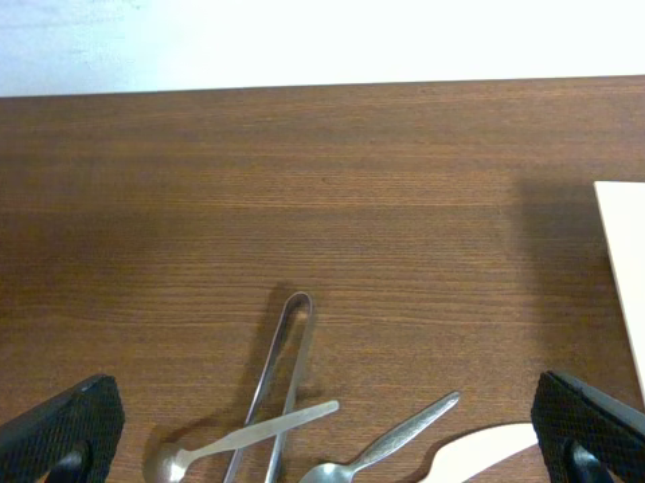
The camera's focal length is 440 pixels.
Left or right: where is the thin metal utensil seen at [300, 299] relative to the jaws?
Left.
Should the hand be moved left or right to match up with the small spoon seen at [405, 431]?
Right.
Would moving the gripper 36 centimetres in its pointing direction leave it still before the thin metal utensil seen at [300, 299]?
No.
Is the small spoon seen at [405, 431] still farther away than 10 centimetres along the line the tool tip is pointing?
Yes.
